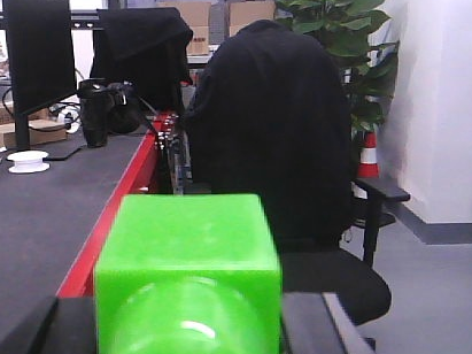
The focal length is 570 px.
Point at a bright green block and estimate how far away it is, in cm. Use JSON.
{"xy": [187, 254], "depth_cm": 9.3}
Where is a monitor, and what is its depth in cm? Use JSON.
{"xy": [38, 48], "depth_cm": 167.1}
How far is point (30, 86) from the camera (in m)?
1.589
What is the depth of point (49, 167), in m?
1.578
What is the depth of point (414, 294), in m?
2.433
